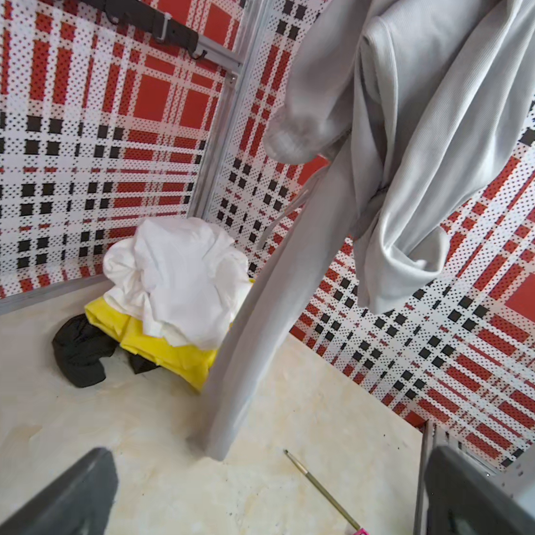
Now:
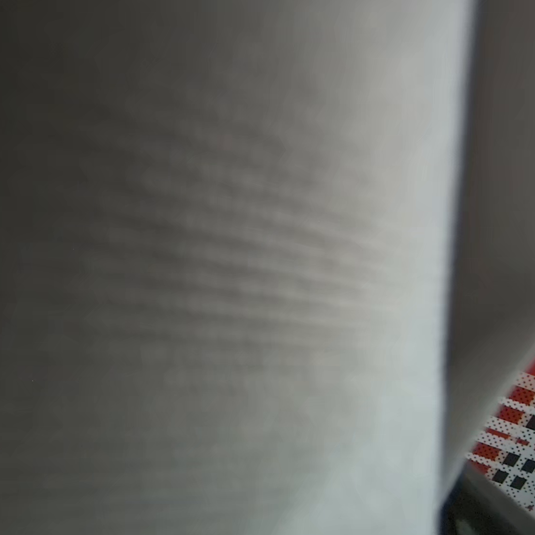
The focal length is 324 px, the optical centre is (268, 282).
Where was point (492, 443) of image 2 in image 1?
out of view
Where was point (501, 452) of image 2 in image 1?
out of view
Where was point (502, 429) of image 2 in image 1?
out of view
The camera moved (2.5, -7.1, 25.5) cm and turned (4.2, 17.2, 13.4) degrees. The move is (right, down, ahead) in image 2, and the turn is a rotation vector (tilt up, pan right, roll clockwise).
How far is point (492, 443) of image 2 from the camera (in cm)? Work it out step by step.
Same point in image 1: out of view, so can't triangulate
Depth by eye ≈ 50.6 cm
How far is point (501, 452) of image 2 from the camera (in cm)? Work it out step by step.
Same point in image 1: out of view, so can't triangulate
Depth by eye ≈ 50.9 cm
